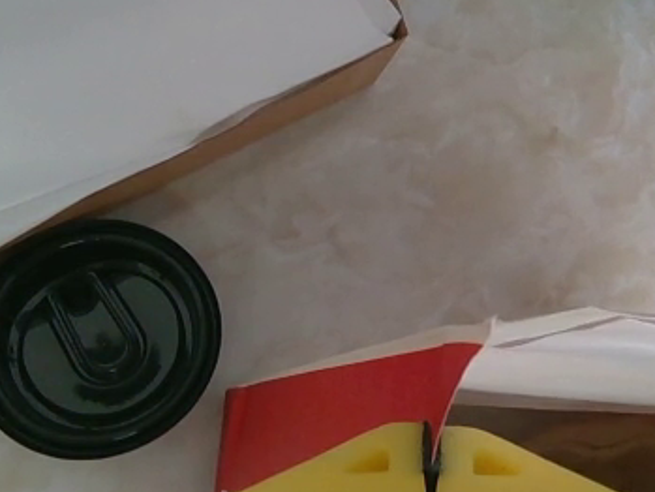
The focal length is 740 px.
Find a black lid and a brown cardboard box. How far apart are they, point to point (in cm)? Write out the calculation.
Black lid: at (94, 325), depth ~ 28.8 cm
Brown cardboard box: at (323, 91), depth ~ 32.8 cm
Difference in the image plane ~ 12.9 cm
Depth difference = 32.8 - 28.8 = 4.0 cm
Total distance = sqrt(difference in the image plane**2 + depth difference**2) = sqrt(12.9**2 + 4.0**2) = 13.5 cm
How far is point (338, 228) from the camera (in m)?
0.355
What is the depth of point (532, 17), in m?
0.419
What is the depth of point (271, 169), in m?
0.350
